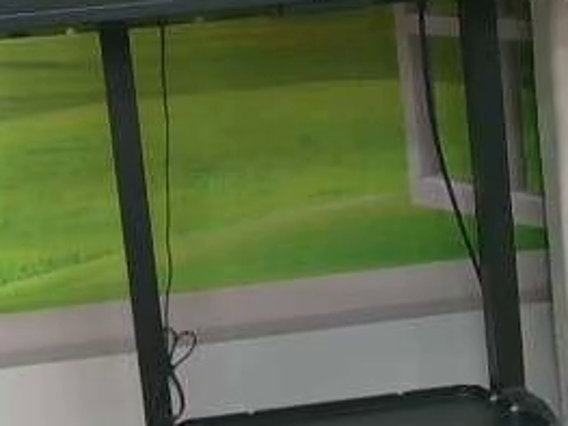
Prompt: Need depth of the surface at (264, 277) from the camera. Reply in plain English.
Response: As far as I can tell, the surface at (264, 277) is 1.33 m from the camera.

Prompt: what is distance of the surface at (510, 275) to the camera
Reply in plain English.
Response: The camera depth at the surface at (510, 275) is 1.26 m.

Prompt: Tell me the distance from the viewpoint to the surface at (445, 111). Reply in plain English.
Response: The camera depth at the surface at (445, 111) is 1.37 m.

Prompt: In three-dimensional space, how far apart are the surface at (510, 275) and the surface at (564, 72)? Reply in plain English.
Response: The real-world distance between the surface at (510, 275) and the surface at (564, 72) is approximately 0.30 m.

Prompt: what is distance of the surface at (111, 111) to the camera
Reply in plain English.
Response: In camera coordinates, the surface at (111, 111) has a depth of 1.17 m.

